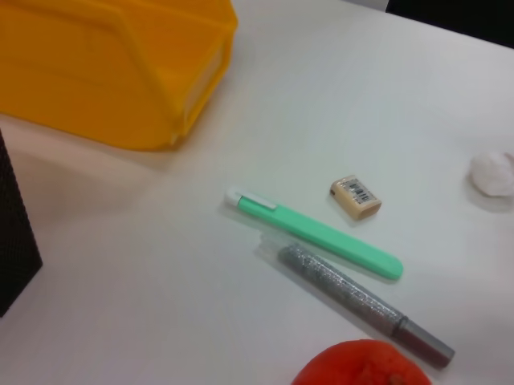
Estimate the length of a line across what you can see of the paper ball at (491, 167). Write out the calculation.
Physical size ~ 3.4 cm
Edge pixels: (491, 151), (491, 196)
Apparent size = 196 - 151 = 45 px
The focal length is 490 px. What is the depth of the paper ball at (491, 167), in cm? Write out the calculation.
Depth = focal length * physical size / apparent size = 490 * 3.4 / 45 = 37.0 cm
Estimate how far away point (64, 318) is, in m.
0.27
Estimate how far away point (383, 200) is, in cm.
36.9
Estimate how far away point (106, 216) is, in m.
0.33
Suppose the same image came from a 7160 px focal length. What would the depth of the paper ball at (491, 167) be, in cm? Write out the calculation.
Depth = focal length * physical size / apparent size = 7160 * 3.4 / 45 = 541.0 cm
